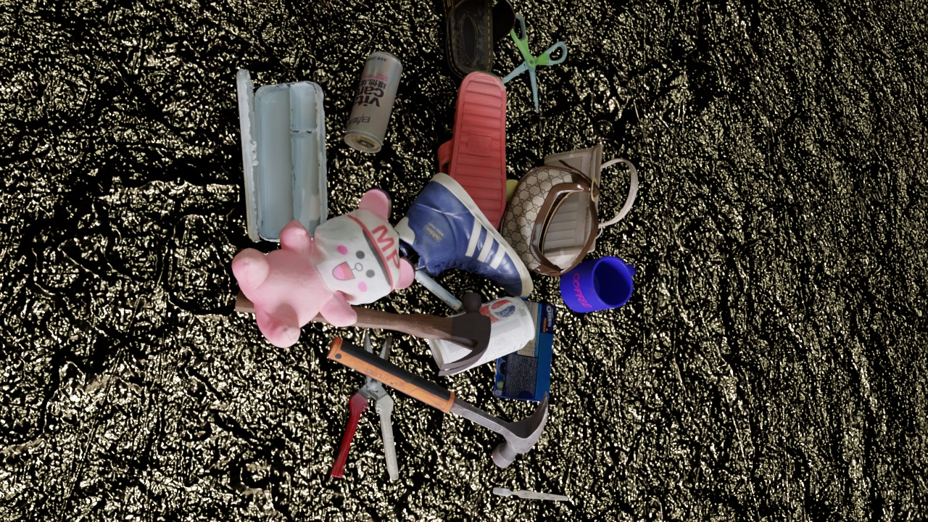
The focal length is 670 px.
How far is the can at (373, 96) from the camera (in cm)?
94.0
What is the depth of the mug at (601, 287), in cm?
105.2
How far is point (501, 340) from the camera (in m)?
0.893
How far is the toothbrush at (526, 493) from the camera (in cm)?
88.1
